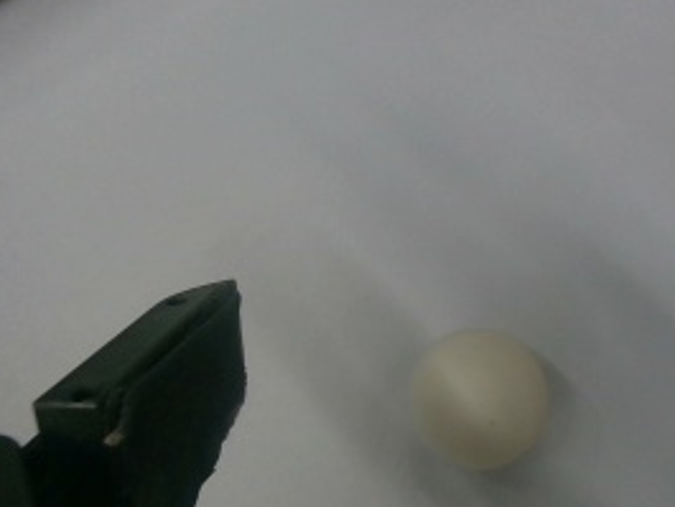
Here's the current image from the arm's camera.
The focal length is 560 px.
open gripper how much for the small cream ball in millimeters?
38 mm.
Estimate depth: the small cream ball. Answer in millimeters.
145 mm.
